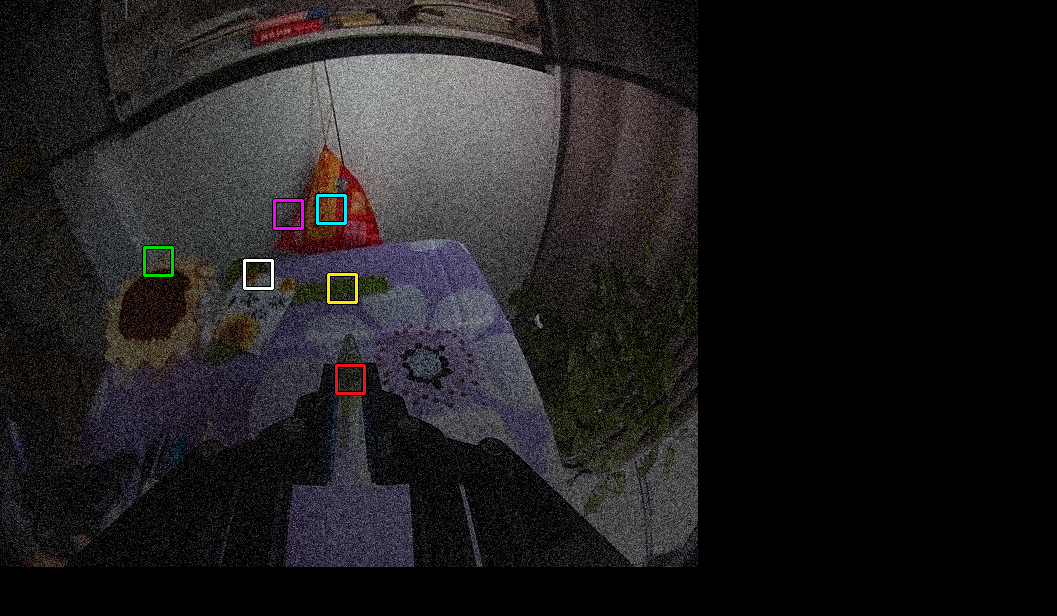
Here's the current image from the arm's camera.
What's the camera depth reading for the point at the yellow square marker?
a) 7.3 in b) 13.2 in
b

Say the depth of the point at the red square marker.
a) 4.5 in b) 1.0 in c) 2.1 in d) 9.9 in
a

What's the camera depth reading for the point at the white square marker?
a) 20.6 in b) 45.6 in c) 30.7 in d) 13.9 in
d

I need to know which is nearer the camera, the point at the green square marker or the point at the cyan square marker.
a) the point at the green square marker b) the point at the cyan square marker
b

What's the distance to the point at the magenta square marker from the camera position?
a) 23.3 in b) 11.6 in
a

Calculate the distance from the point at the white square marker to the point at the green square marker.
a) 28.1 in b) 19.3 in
b

